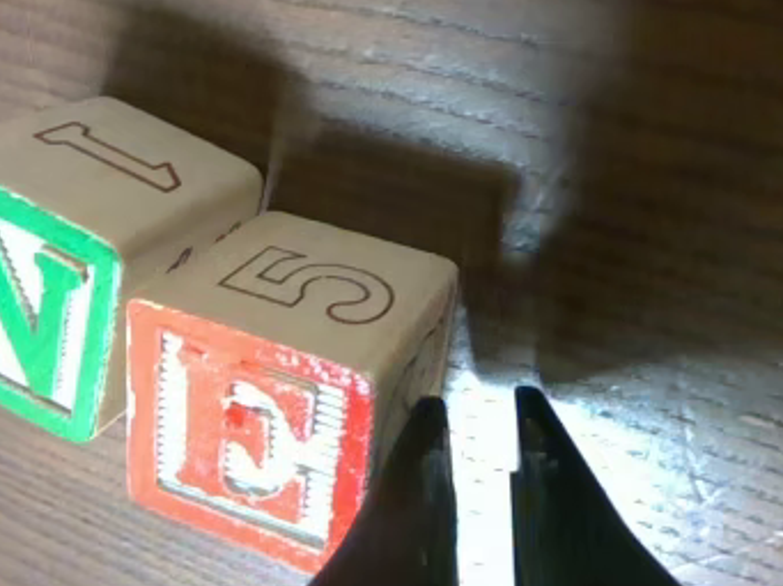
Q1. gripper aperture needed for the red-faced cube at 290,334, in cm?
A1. 3.2 cm

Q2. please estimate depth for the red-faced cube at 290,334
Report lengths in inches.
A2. 3.2 in

